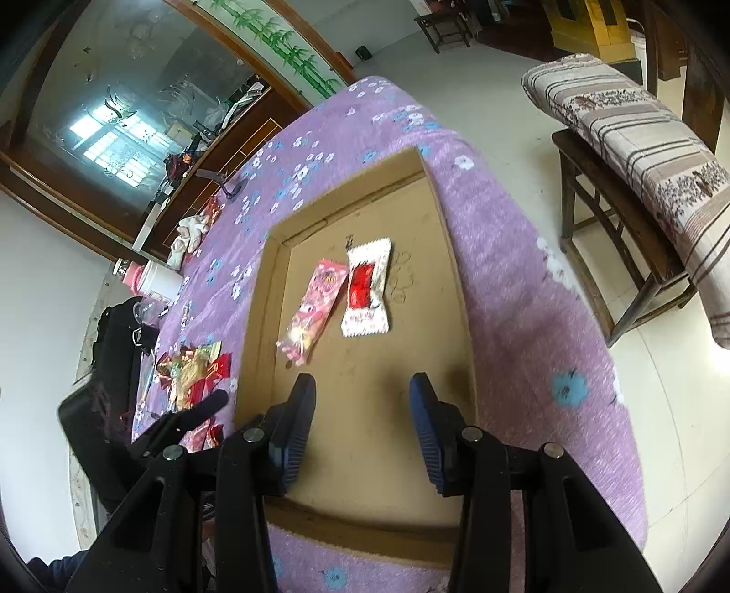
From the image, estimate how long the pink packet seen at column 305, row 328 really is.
96 millimetres
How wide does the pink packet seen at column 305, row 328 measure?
27 millimetres
